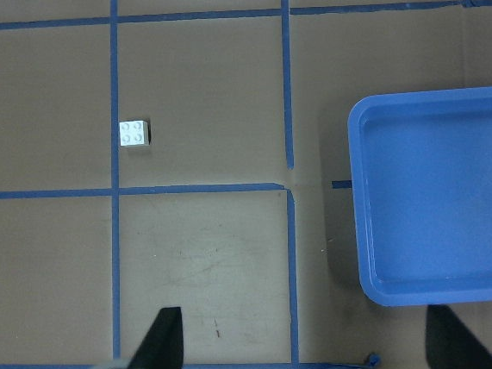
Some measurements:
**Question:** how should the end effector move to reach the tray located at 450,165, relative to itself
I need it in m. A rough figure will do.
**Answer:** The tray located at 450,165 is 0.22 m right, 0.02 m up and 0.38 m forward.

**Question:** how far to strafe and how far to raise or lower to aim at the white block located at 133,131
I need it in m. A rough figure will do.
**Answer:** The offset is 0.21 m left and 0.06 m up.

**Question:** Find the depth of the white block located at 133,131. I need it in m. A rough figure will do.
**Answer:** I'd say 0.54 m.

